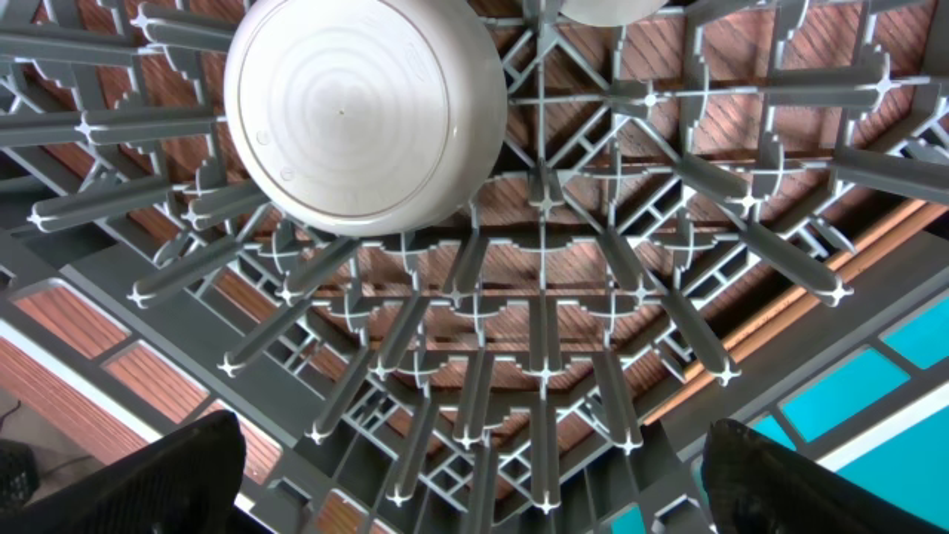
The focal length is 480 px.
- Relative to where the hand is now, is the white bowl at (366, 91) left or right?
(A) left
(B) right
- (A)
- What vertical correction in the tool frame aligns the tool tip with the white bowl at (366, 91)?
(A) down by 53mm
(B) up by 53mm
- (B)
- would 300mm of forward travel leave the gripper short of the white bowl at (366, 91)
(A) No
(B) Yes
- (A)
